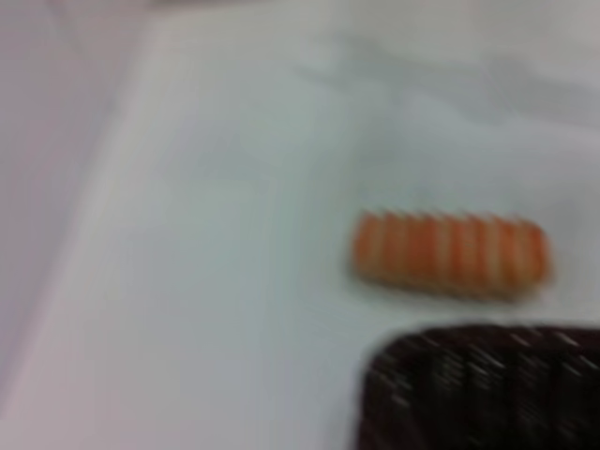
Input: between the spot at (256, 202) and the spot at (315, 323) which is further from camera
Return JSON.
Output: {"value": "spot at (256, 202)"}
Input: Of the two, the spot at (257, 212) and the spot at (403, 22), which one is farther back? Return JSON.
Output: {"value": "spot at (403, 22)"}
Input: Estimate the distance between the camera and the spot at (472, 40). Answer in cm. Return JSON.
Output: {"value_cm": 33.2}
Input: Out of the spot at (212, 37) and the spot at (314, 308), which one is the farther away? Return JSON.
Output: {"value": "spot at (212, 37)"}
